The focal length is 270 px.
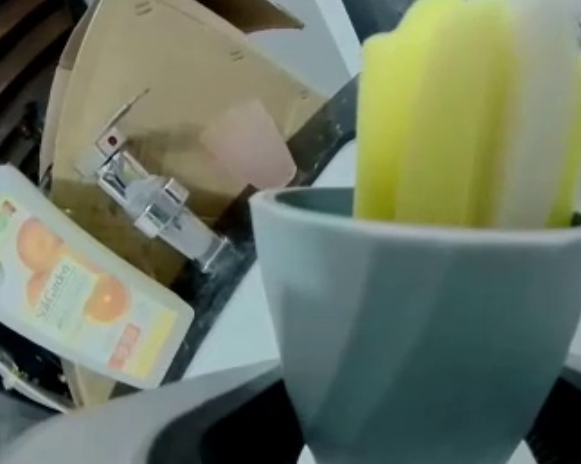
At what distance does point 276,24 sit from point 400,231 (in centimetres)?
47.4

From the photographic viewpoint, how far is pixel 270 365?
0.326ft

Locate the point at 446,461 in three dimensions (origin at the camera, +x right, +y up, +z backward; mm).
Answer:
(39, -71, -58)

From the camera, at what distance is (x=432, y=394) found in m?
0.05

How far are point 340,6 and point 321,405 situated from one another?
92.2cm

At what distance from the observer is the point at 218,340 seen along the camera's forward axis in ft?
0.92

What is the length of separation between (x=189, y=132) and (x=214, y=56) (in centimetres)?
9.5

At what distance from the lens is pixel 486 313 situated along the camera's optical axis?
0.04m

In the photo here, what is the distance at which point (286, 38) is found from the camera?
789 millimetres

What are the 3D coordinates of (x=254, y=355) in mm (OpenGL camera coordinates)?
(-36, -106, -239)

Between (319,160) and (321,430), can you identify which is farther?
(319,160)

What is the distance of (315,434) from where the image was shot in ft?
0.27

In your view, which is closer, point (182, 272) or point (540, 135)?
point (540, 135)

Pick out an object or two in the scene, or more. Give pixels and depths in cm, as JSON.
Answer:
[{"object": "cup", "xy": [398, 348], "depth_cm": 4.8}]

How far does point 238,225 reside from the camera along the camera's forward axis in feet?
1.17

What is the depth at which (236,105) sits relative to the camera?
353 millimetres

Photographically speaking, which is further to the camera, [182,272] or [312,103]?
[312,103]

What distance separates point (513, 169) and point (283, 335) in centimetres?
7.1
